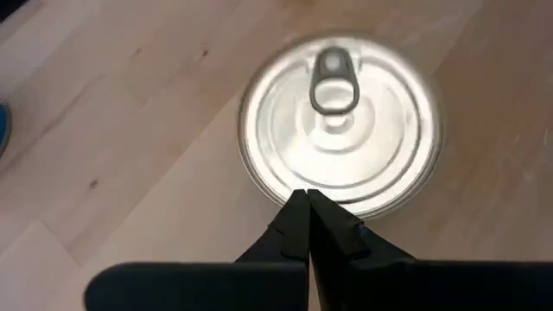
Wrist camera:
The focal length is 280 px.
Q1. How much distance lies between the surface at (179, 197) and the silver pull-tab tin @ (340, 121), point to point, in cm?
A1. That's roughly 10.0 centimetres.

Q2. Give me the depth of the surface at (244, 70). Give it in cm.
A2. Maybe 18.2 centimetres.

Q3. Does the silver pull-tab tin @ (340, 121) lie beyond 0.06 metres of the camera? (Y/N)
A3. Y.

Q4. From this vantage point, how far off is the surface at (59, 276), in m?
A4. The surface at (59, 276) sits about 0.154 metres away.

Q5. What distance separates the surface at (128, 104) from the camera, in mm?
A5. 184 millimetres, roughly.

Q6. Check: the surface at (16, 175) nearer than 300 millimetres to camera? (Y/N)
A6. Y.

